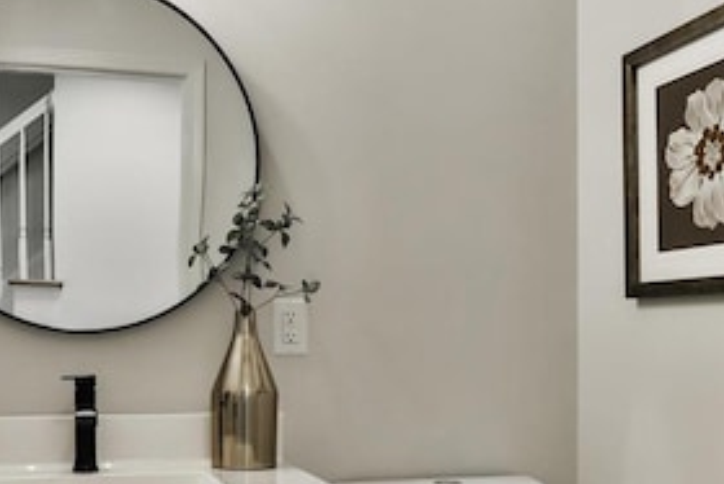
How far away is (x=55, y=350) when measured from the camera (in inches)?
76.4

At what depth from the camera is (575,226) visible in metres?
2.28

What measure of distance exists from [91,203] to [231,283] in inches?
13.1

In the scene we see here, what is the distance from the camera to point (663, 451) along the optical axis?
192 centimetres

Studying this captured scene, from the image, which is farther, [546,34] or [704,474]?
[546,34]

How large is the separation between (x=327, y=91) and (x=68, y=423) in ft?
2.96

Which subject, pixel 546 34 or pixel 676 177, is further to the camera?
pixel 546 34

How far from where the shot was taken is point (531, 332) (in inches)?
87.6

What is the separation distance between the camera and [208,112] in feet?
6.79

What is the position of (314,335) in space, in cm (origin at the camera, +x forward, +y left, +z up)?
(209, 10, -21)

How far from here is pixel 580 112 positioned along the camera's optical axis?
230 centimetres

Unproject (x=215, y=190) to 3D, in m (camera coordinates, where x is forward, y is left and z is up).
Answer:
(2.06, 0.31, 0.11)

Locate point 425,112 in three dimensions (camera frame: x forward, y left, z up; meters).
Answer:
(2.22, -0.14, 0.29)

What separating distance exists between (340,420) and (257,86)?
747 millimetres

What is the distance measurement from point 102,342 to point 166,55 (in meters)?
0.62

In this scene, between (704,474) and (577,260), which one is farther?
(577,260)

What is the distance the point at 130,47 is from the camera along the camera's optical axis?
6.72 ft

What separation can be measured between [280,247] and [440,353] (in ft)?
1.43

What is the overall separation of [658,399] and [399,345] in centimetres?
56

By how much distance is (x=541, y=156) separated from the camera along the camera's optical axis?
2.28m

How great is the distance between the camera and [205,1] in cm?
211
